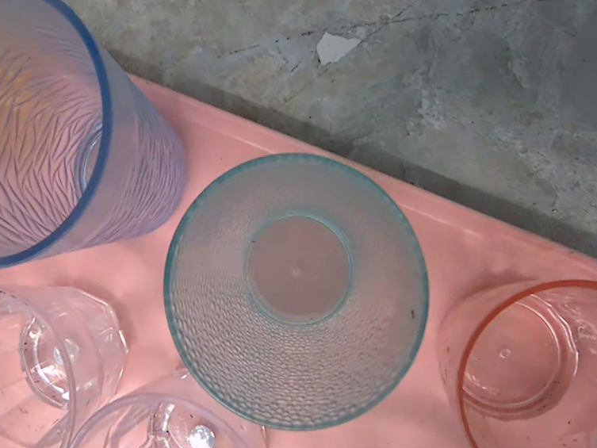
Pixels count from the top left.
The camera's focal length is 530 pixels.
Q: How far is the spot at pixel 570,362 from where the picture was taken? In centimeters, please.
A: 27.5 cm
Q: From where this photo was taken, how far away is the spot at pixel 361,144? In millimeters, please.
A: 289 mm
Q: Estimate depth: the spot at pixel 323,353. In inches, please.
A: 6.7 in
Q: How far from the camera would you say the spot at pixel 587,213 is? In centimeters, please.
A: 29.0 cm
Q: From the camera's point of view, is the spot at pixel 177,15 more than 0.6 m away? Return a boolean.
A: false
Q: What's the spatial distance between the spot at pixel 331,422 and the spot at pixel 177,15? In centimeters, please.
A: 21.7 cm
